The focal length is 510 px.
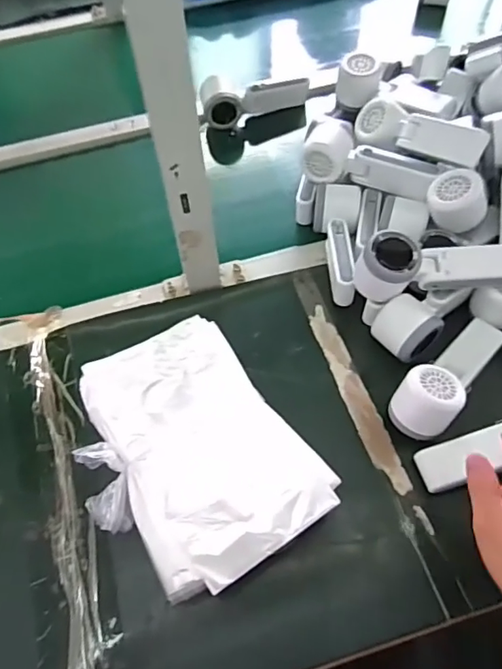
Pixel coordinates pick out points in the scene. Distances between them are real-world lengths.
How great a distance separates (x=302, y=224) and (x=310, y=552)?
41.3cm

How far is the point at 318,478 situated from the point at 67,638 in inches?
10.23

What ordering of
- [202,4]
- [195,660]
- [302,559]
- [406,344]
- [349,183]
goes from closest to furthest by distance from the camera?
[195,660] < [302,559] < [406,344] < [349,183] < [202,4]

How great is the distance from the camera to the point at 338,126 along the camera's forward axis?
0.65 metres

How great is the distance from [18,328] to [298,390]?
0.34 m

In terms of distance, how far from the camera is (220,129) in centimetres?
80.6

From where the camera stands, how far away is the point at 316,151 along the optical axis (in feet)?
2.05

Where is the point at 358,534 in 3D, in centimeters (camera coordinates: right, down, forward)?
(10.0, 18.5, 45.8)

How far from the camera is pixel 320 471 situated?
0.46m

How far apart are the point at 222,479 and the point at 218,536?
4.9 centimetres

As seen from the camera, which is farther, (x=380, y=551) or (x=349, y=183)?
(x=349, y=183)

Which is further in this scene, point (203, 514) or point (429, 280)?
point (429, 280)

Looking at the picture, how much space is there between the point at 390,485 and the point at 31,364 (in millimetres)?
411

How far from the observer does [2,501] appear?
491mm

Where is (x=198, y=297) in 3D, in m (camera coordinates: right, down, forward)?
(-0.062, -0.042, 0.606)

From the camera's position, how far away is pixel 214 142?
0.82 meters

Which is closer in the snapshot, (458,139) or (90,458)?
(90,458)

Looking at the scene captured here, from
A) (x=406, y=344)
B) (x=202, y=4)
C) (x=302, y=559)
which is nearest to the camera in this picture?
(x=302, y=559)

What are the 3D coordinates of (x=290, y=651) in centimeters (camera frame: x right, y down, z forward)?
(3.3, 26.8, 41.0)

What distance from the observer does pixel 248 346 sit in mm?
567

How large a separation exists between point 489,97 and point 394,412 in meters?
0.41

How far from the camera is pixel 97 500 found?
0.47m

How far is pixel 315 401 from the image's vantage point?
0.54 metres
